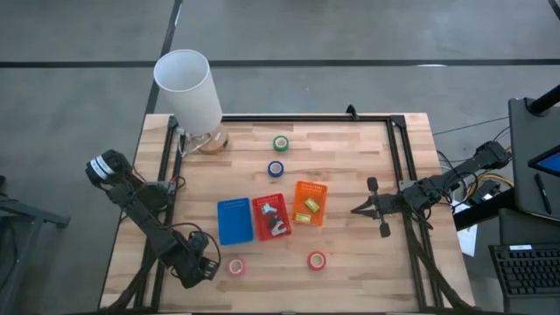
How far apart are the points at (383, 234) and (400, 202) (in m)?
0.110
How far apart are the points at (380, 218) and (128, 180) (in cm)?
72.5
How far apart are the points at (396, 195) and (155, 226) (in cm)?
70.2
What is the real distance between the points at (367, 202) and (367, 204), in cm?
0.5
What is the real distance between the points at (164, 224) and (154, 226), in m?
0.039
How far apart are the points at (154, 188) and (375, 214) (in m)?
0.712
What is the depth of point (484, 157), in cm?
82.4
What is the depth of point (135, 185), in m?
0.799
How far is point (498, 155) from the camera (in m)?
0.859
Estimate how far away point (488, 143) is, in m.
0.876
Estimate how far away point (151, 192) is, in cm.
87.9
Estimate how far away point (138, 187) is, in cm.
81.5
